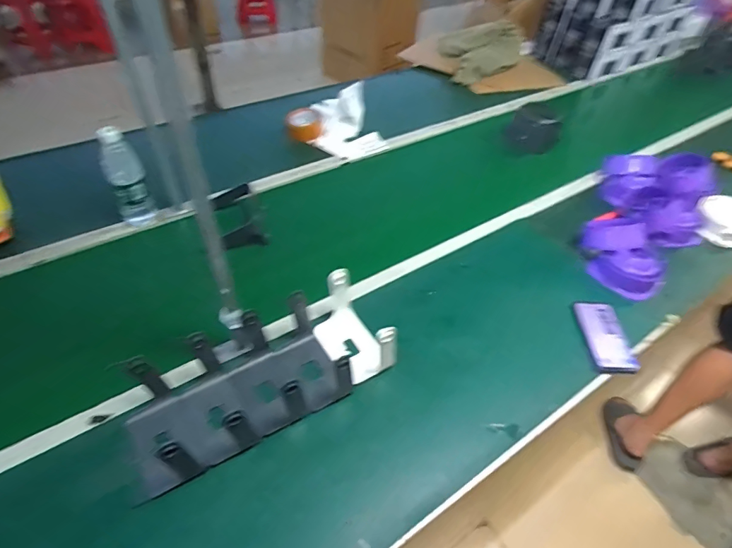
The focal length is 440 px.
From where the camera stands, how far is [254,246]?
3.403 ft

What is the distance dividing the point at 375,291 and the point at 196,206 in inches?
21.72

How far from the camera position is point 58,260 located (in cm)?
103.1

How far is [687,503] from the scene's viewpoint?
4.861 ft

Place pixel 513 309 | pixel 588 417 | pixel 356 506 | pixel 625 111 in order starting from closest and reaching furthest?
pixel 356 506, pixel 513 309, pixel 588 417, pixel 625 111

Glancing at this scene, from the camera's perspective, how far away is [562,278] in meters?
1.045

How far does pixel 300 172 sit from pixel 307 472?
82.2 centimetres

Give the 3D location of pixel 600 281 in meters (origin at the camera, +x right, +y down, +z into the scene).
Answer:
(0.537, 0.017, 1.015)

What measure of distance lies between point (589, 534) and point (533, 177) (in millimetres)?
1364

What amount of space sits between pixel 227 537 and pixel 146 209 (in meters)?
0.765

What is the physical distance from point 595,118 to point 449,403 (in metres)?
1.919

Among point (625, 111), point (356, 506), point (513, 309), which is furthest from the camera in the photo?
point (625, 111)

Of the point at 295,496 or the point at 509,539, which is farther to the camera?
the point at 509,539

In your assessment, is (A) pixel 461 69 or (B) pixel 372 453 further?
(A) pixel 461 69

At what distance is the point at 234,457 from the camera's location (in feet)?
2.251

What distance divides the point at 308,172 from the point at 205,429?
30.71 inches

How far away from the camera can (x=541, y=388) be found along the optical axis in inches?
31.59

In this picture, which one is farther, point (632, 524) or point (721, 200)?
point (632, 524)

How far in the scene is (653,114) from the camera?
237.2 cm

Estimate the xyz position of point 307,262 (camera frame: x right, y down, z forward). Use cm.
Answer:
(-15.5, -3.1, 116.1)

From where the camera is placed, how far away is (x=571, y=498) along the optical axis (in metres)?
1.363

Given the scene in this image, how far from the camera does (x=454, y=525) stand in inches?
52.92

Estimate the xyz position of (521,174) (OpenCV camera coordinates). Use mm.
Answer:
(619, -396, 1764)
